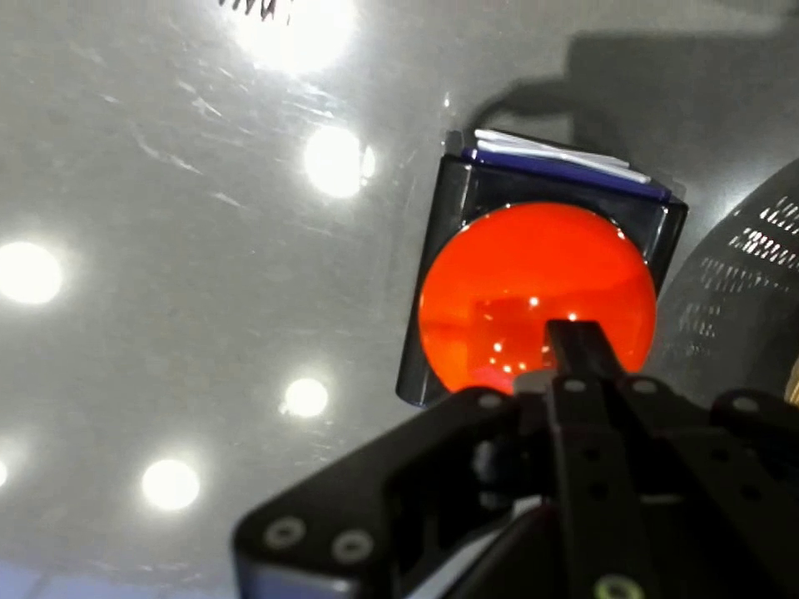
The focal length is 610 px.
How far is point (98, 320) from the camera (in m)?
0.323
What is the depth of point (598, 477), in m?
0.092
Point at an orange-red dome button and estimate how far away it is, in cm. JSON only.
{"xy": [543, 264], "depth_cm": 20.3}
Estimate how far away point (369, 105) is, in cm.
28.5
